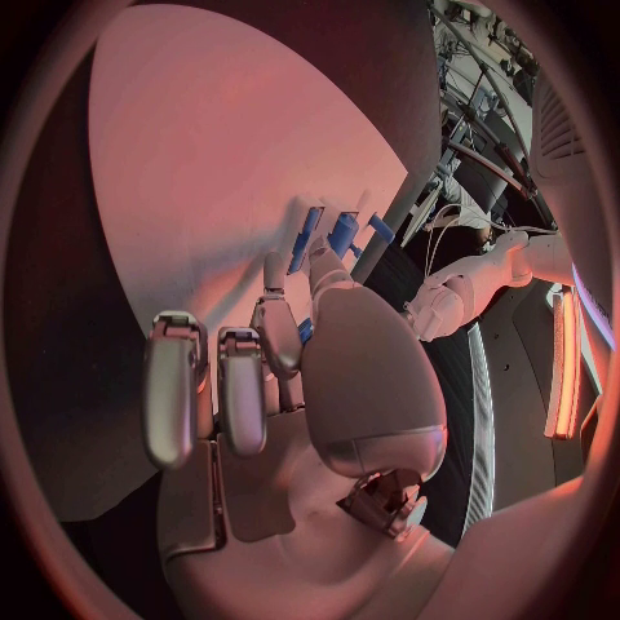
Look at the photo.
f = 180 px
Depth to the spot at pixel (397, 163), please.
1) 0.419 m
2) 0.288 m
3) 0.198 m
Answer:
3) 0.198 m
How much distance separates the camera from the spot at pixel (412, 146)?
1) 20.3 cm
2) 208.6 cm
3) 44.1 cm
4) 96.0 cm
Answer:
1) 20.3 cm
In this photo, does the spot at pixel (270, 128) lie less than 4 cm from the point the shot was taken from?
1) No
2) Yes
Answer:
1) No
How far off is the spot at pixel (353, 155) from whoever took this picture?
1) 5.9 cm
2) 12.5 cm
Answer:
2) 12.5 cm
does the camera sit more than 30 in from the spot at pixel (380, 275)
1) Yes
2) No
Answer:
1) Yes
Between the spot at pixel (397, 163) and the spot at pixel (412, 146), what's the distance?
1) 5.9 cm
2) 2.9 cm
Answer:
1) 5.9 cm
